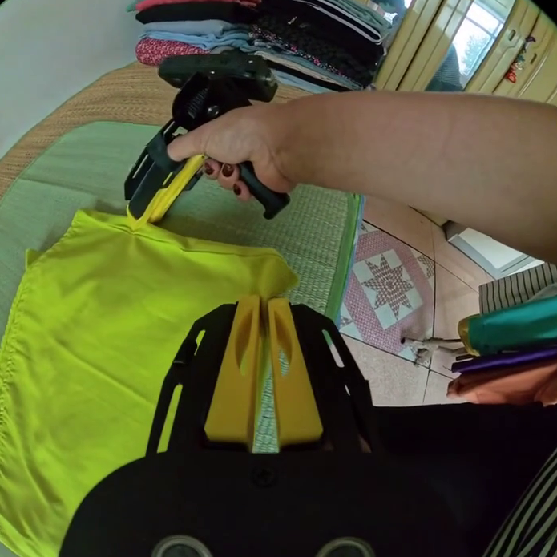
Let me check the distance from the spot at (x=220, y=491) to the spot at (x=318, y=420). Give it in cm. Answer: 3.7cm
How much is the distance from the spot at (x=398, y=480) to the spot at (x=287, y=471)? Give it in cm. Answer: 3.0cm
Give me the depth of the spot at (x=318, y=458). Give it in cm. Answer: 4.6cm
